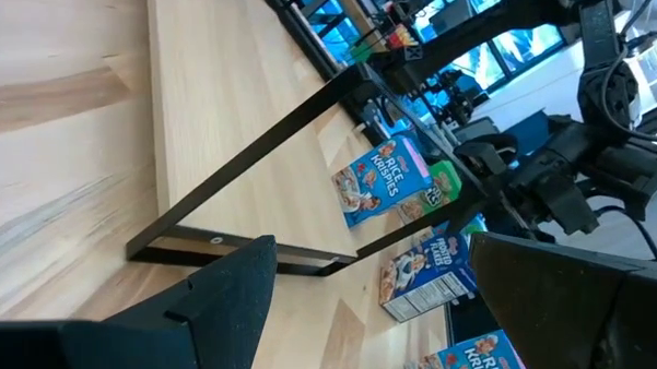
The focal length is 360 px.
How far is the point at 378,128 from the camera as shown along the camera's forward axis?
0.79m

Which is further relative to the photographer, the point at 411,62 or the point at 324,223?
the point at 411,62

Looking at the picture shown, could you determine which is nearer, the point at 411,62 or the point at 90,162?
the point at 90,162

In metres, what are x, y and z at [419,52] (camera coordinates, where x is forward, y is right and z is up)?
(0.655, 0.169, 0.245)

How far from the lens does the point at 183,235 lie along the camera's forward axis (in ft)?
0.72

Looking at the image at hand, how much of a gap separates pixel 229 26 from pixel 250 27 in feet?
0.17

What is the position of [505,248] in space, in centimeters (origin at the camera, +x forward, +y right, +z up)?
(8.4, 4.3, -1.6)

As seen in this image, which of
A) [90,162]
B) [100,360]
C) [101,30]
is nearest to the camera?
[100,360]

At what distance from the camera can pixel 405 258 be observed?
1.593ft

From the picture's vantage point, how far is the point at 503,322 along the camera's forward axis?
86 millimetres

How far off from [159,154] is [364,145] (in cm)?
54.8

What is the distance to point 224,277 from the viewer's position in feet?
0.25

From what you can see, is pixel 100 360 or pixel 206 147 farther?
pixel 206 147

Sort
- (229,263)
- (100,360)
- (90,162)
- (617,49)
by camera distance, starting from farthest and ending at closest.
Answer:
1. (617,49)
2. (90,162)
3. (229,263)
4. (100,360)

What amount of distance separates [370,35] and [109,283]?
6.124 ft

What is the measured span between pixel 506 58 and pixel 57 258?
11.626ft

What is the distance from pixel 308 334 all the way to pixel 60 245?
208 mm

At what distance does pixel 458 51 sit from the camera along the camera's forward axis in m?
0.62

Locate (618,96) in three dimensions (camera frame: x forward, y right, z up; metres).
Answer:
(0.385, 0.327, 0.099)

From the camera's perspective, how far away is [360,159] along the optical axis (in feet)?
1.52

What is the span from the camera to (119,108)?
0.925 ft

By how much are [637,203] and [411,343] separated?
1.015 ft

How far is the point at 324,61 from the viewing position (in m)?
0.75
